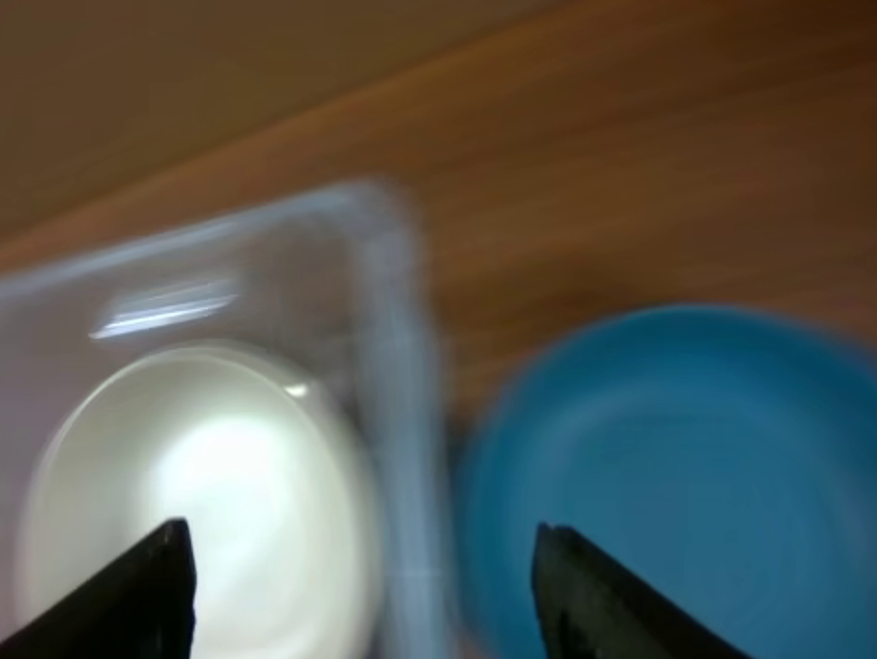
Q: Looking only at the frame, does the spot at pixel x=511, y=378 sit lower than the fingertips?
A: Nope.
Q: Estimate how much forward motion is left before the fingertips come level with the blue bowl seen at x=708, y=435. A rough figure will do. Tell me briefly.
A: Something like 178mm.
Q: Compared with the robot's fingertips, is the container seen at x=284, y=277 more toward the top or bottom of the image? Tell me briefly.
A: The container seen at x=284, y=277 is closer to the top edge than the robot's fingertips.
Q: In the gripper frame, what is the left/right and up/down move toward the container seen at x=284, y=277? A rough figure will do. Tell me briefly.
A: Move the gripper 50mm left and 32mm down.
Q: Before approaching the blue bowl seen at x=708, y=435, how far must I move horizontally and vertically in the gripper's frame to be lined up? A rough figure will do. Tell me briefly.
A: Move 164mm right and 101mm down.
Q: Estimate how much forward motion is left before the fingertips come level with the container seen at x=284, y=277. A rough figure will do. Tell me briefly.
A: Something like 217mm.
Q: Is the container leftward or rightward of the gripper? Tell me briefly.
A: Left, as far as I can tell.
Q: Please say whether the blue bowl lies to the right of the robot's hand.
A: yep
